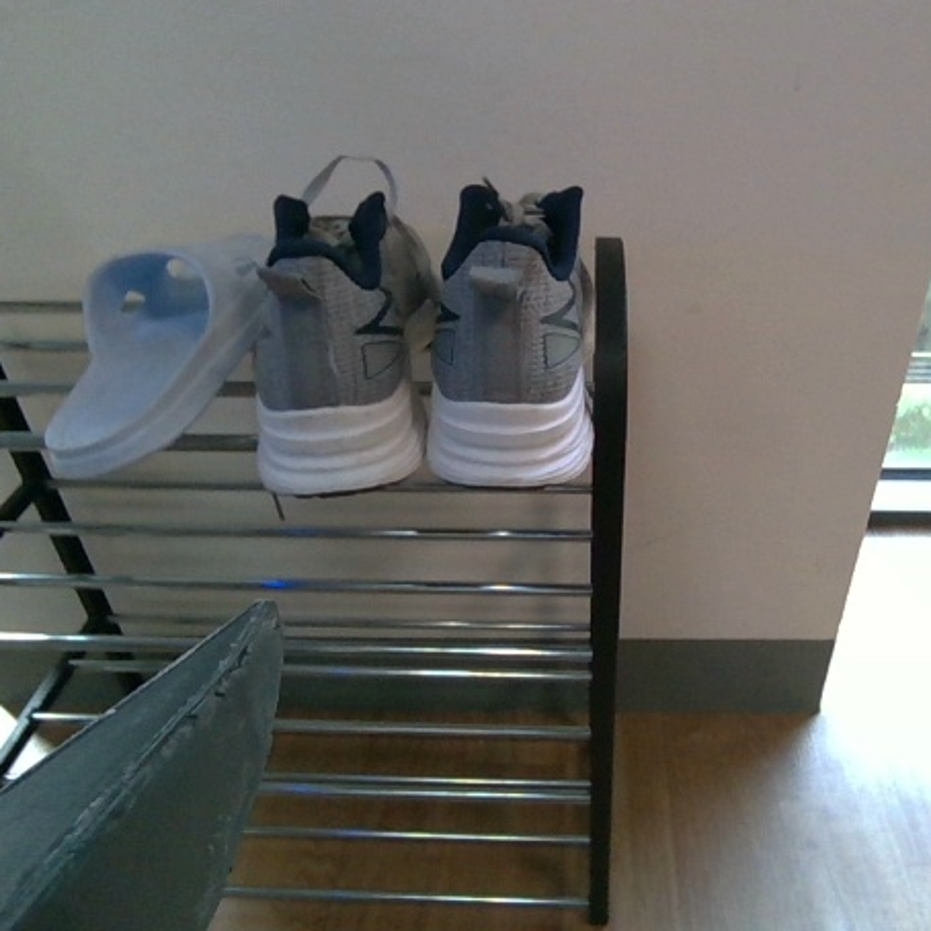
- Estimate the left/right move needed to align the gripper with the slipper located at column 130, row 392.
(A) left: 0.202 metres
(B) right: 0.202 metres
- A
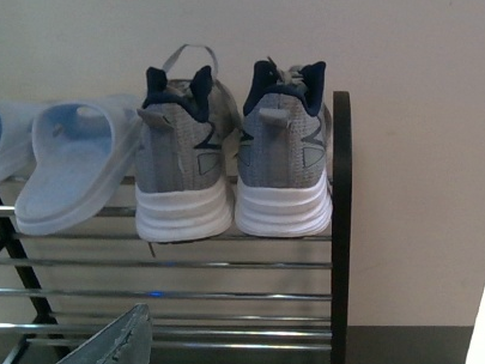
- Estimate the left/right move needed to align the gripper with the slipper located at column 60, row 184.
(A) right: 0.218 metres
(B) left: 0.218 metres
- B
